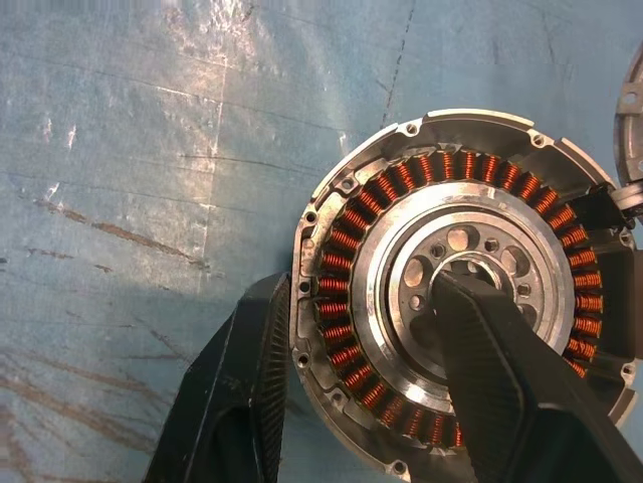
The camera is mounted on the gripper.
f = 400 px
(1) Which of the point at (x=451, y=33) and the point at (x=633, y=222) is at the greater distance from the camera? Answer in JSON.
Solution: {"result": "point at (x=451, y=33)"}
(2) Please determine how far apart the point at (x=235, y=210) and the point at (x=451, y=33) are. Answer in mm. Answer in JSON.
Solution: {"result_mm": 107}
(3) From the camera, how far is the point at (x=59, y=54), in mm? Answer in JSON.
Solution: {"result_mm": 119}
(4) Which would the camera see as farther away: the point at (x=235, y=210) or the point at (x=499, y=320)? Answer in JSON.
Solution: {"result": "point at (x=235, y=210)"}
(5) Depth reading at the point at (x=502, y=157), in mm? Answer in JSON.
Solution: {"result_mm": 116}
